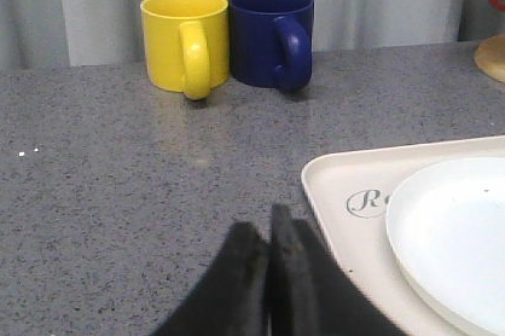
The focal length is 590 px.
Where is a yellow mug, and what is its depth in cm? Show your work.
Position in the image: (184, 22)
Edges: (145, 46), (227, 44)
Size in pixels = √((227 - 145)² + (46 - 44)²) = 82 px
Real size ≈ 8.3 cm
Distance from the camera = focal length · real size / size in pixels = 590 · 8.3 / 82 = 59.7 cm
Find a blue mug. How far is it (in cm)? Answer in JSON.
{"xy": [270, 18], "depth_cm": 57.2}
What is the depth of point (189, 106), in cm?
57.6
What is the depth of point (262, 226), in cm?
41.6
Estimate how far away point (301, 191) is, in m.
0.453
